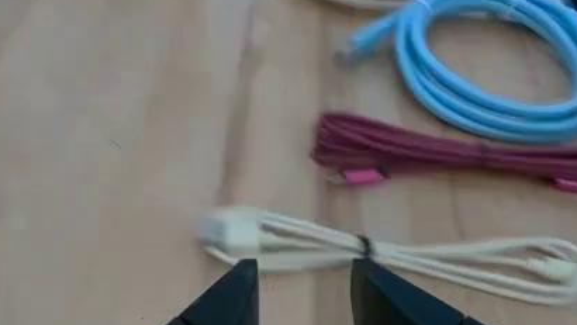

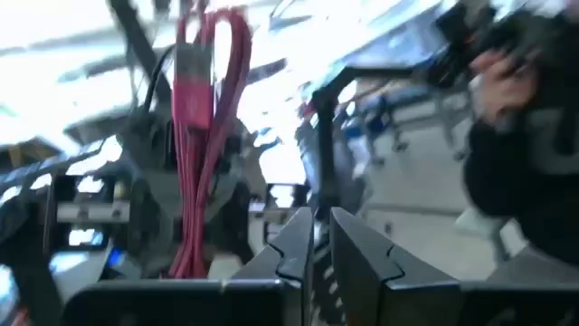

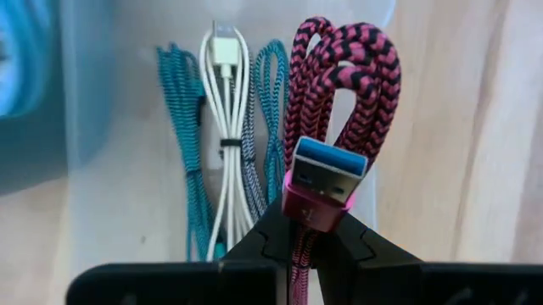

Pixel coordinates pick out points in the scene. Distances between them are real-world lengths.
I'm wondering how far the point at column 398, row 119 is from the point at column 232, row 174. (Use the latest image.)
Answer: 128 millimetres
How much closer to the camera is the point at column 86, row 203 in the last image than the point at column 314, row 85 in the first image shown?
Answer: 85 millimetres
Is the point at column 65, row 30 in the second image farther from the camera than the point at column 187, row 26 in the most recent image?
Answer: Yes
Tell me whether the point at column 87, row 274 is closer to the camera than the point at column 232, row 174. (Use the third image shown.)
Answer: Yes
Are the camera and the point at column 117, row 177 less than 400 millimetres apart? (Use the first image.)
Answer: Yes
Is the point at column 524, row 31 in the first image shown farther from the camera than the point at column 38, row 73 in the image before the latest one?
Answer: No
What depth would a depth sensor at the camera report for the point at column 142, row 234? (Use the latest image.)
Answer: 195 millimetres
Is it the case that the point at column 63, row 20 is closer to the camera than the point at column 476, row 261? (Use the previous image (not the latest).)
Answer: No
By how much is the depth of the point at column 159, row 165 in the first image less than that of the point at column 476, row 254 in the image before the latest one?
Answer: 1650 millimetres
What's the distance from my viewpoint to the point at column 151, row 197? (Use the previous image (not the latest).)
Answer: 198 millimetres
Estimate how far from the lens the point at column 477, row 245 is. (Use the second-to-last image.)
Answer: 1949 millimetres
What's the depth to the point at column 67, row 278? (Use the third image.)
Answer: 192 millimetres
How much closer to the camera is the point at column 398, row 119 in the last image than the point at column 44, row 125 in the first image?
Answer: 31 millimetres
